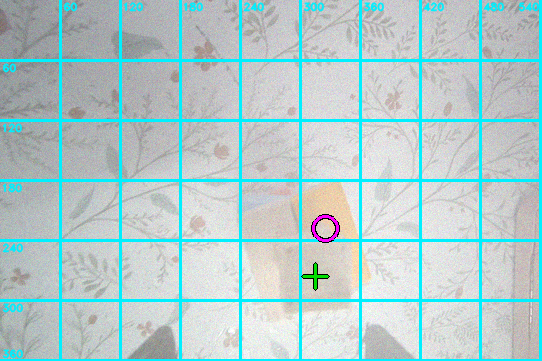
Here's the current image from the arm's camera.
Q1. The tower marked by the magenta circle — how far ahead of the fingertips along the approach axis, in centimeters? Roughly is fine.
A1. ~4 centimetres

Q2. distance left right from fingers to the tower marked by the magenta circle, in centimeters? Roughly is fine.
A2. right: 3 centimetres

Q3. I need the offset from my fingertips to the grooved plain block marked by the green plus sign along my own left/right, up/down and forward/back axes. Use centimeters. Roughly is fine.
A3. right: 2 centimetres / up: 2 centimetres / forward: 2 centimetres

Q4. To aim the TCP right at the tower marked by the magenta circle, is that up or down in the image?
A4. up

